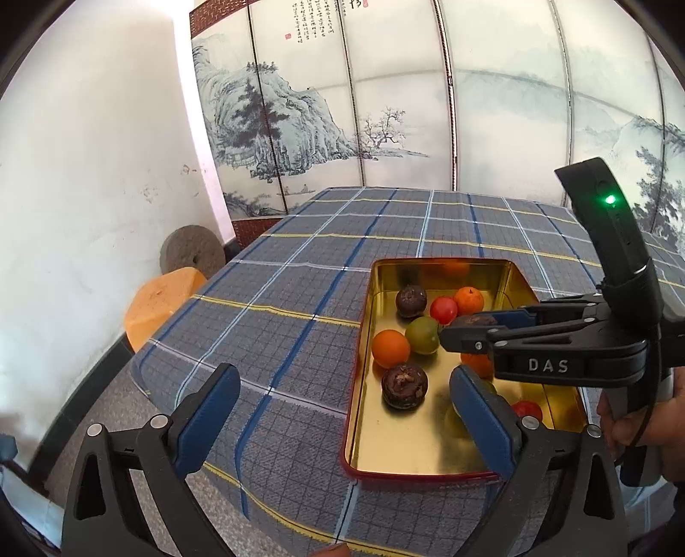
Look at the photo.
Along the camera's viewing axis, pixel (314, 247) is forty-seven centimetres out.
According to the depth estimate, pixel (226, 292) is thirty-nine centimetres from the camera.
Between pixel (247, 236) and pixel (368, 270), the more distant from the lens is pixel (247, 236).
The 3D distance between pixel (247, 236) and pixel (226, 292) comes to one hundred fifty-one centimetres.
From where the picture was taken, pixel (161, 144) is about one hundred thirteen centimetres away.
